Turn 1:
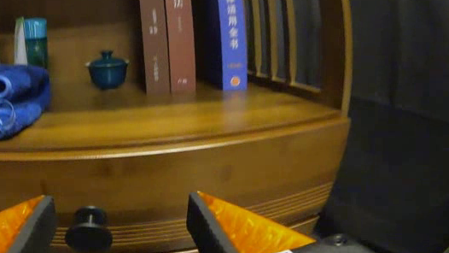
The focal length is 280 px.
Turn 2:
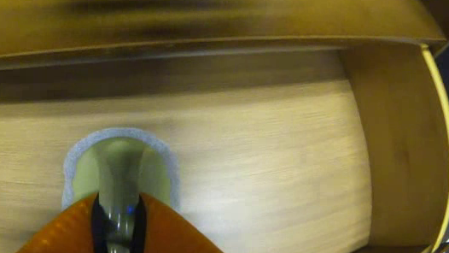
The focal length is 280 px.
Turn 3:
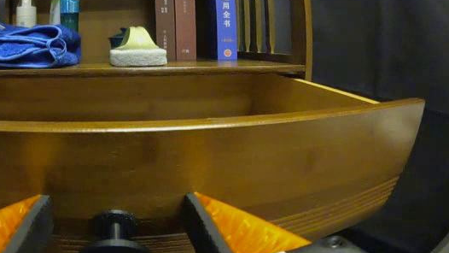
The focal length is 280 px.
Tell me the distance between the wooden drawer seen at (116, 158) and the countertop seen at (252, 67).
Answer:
approx 0.277 m
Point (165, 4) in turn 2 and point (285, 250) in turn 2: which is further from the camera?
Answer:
point (285, 250) in turn 2
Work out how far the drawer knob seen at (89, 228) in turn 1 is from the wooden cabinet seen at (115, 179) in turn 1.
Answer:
~0.054 m
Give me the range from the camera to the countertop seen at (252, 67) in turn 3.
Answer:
That's 0.365 m.
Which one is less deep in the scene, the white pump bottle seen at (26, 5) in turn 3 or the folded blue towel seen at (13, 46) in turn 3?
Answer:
Closer: the folded blue towel
